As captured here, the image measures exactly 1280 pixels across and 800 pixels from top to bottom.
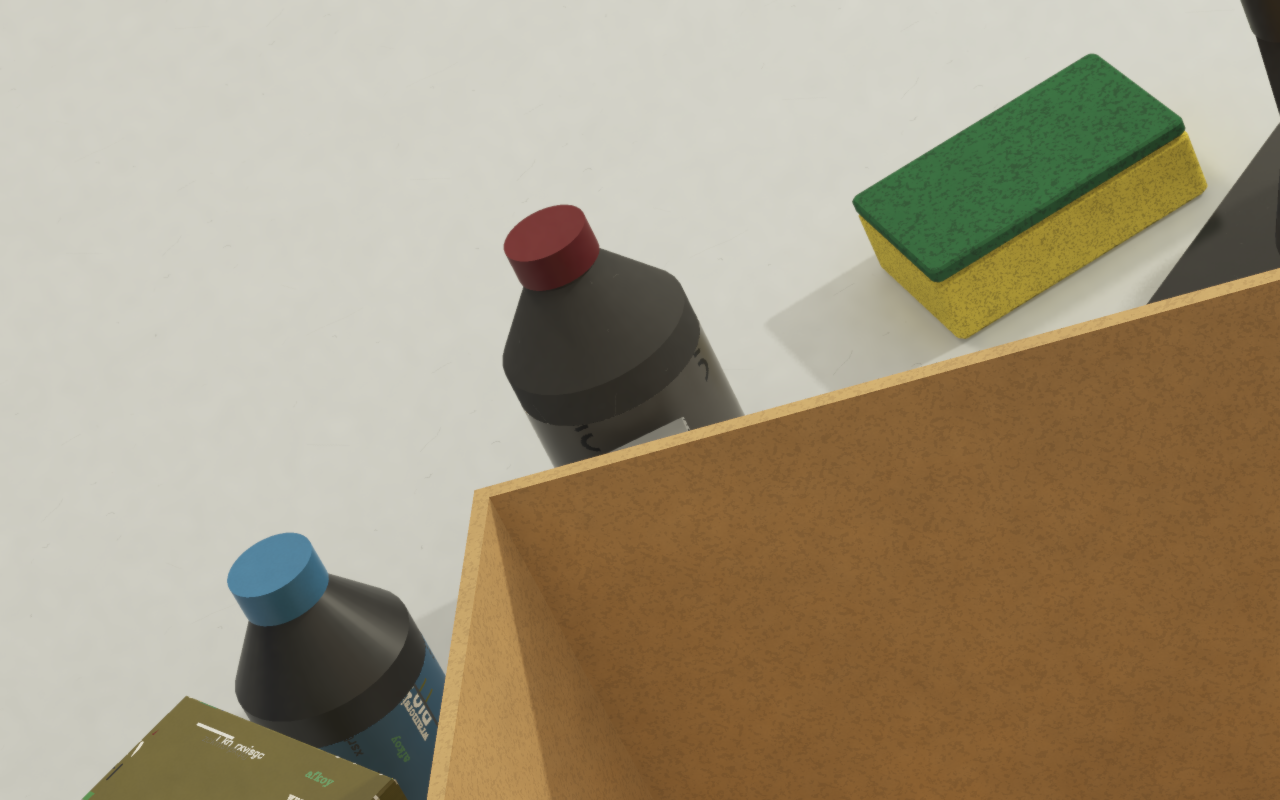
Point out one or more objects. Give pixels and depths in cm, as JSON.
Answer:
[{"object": "bottle", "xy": [335, 663], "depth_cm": 128.4}]

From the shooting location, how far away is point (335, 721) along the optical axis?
50.62 inches

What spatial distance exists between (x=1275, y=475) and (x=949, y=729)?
129 millimetres

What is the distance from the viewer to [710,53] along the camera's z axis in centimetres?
169.0

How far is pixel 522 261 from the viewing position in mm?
1347

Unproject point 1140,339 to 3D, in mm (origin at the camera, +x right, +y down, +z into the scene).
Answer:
(133, -16, 1061)

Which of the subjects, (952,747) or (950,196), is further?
(950,196)

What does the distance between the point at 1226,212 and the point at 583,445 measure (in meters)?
0.257

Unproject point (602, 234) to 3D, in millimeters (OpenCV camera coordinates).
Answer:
(-15, -67, 1613)

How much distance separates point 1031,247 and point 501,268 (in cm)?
26.1

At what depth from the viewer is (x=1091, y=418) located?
1078mm

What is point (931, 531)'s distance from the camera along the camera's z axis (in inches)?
43.56

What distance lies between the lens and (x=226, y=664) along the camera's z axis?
4.876ft

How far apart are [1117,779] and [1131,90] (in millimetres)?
396

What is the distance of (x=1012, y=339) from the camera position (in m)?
1.452

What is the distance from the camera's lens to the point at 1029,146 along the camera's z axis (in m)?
1.480

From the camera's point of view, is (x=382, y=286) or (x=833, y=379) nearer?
(x=833, y=379)

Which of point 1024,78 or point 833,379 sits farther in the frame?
point 1024,78
